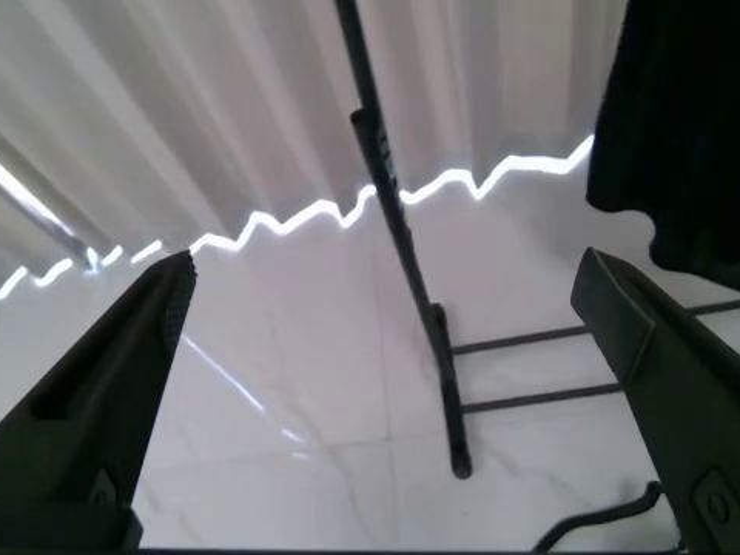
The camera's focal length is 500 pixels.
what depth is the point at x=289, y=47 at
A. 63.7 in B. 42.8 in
B. 42.8 in
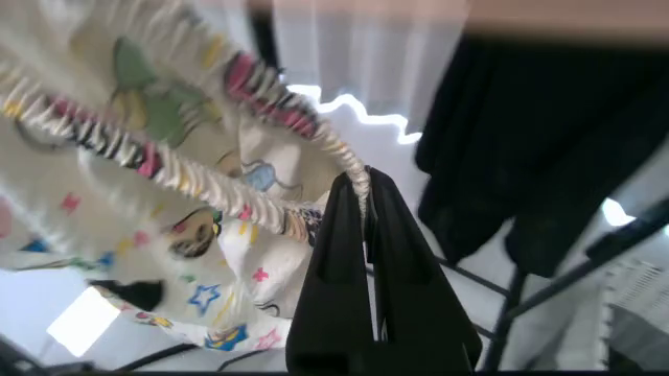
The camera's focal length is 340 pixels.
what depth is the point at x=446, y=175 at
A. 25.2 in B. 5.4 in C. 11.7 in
A. 25.2 in
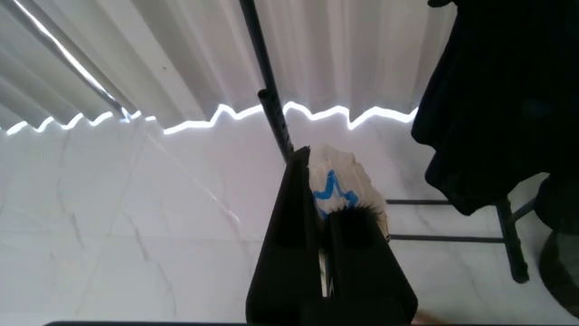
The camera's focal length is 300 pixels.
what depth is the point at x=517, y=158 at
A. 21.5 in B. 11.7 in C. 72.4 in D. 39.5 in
A. 21.5 in
